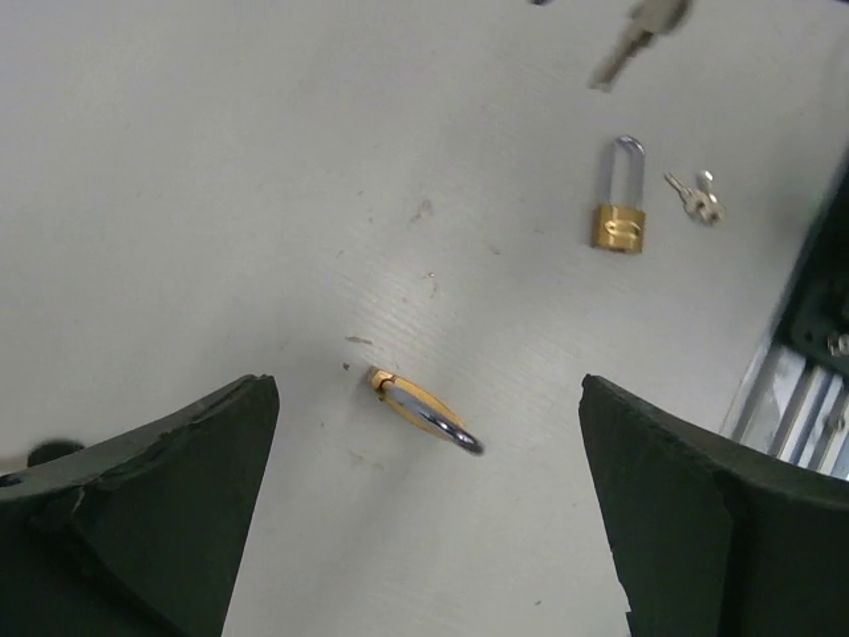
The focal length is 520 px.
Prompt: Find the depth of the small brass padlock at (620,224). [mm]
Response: About 316 mm.

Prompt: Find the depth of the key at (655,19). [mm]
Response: About 336 mm.

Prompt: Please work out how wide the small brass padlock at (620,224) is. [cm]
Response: Somewhere near 2.6 cm.

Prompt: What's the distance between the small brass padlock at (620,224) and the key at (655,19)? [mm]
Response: Roughly 144 mm.

